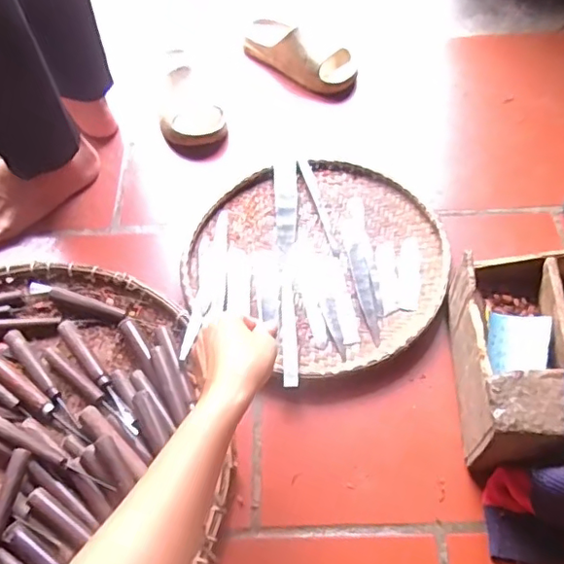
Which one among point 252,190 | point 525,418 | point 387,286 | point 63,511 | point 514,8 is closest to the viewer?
point 525,418

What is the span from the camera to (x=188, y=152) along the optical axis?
34.79 inches

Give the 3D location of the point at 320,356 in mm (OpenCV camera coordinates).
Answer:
(45, 88, 673)

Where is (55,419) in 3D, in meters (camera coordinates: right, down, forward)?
(-0.256, 0.156, 0.646)

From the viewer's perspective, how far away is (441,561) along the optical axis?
0.552 metres

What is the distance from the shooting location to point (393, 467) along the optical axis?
60.5cm

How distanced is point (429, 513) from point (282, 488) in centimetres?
15.1

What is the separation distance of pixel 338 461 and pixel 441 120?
56.0 centimetres

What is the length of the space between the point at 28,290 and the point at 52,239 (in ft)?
0.316

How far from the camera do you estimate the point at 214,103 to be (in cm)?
86.2

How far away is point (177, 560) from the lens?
1.215ft

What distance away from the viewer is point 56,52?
2.448ft

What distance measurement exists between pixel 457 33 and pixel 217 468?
885 millimetres

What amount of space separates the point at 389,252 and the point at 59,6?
1.707ft

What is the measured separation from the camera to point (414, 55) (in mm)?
965

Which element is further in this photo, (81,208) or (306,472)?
(81,208)

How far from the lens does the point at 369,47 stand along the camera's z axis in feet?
3.103

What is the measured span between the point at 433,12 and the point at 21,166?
757 millimetres

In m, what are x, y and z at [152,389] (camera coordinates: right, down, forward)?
(-0.146, 0.121, 0.642)

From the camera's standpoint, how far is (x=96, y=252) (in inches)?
31.55

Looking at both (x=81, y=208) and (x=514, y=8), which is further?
(x=514, y=8)

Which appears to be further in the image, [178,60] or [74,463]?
[178,60]

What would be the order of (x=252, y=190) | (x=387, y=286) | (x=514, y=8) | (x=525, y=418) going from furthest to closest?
(x=514, y=8), (x=252, y=190), (x=387, y=286), (x=525, y=418)
